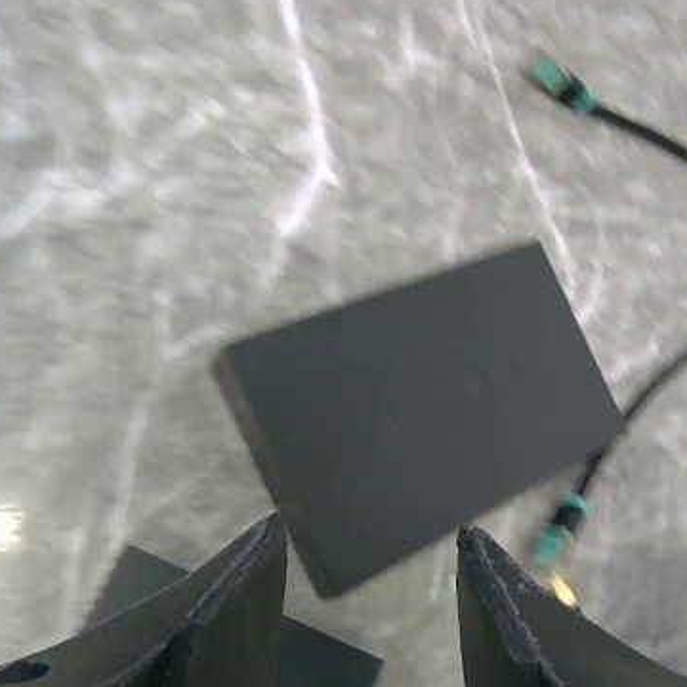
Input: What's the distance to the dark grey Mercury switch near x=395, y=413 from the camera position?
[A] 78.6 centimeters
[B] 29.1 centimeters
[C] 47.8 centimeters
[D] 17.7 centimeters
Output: [B] 29.1 centimeters
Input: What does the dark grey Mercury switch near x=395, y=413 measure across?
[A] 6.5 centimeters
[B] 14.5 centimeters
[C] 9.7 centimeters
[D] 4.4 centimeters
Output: [C] 9.7 centimeters
